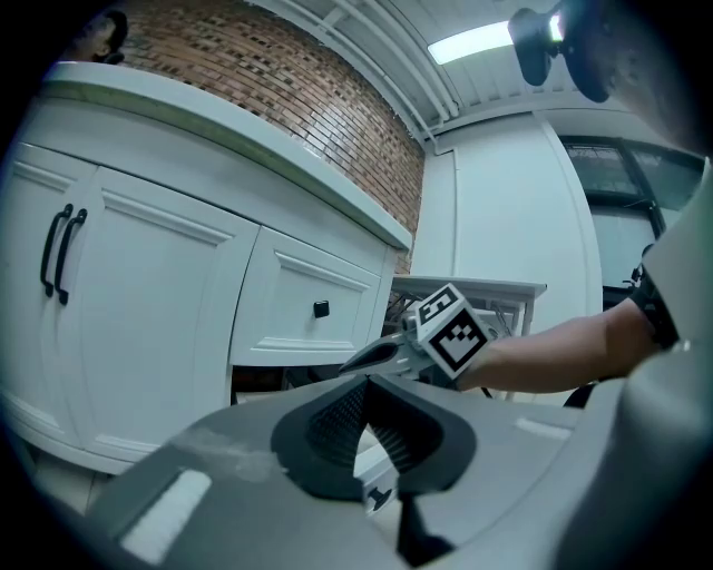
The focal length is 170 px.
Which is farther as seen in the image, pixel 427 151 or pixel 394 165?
pixel 427 151

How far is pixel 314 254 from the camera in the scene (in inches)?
11.43

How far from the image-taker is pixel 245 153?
0.605 feet

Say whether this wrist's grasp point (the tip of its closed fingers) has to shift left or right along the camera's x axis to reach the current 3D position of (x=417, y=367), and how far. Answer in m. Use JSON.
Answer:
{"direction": "right", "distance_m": 0.057}

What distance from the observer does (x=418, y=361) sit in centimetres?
17.5

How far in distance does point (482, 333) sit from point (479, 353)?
0.075 ft

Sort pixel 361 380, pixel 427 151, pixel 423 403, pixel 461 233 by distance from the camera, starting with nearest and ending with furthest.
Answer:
1. pixel 423 403
2. pixel 361 380
3. pixel 461 233
4. pixel 427 151

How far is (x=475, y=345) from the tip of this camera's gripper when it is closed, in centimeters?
12.0

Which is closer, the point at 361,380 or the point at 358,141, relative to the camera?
the point at 361,380

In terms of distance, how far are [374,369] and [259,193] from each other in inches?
11.90

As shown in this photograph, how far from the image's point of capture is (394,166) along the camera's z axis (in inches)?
45.05

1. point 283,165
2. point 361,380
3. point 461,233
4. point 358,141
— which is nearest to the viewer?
point 361,380

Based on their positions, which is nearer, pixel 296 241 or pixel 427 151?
pixel 296 241

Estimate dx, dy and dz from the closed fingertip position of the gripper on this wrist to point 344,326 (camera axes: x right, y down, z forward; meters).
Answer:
(-0.040, 0.031, 0.247)

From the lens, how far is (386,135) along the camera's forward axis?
105.7cm

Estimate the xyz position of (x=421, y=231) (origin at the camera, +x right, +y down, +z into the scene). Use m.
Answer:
(0.525, -0.483, 1.333)

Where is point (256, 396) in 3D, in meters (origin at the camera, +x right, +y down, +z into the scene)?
(-0.193, 0.206, 0.255)

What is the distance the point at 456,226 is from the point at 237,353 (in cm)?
141.8

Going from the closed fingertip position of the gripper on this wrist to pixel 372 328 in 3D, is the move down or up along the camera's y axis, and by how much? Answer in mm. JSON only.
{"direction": "down", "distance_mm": 48}

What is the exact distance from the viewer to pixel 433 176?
136.7cm

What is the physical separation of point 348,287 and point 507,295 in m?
0.534

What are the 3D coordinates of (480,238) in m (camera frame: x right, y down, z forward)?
(0.849, -0.346, 1.005)

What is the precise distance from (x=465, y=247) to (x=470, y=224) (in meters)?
0.198

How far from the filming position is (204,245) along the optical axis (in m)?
0.174

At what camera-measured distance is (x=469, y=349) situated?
15.1 centimetres

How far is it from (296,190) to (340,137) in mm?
907

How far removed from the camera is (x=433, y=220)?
1.278 m
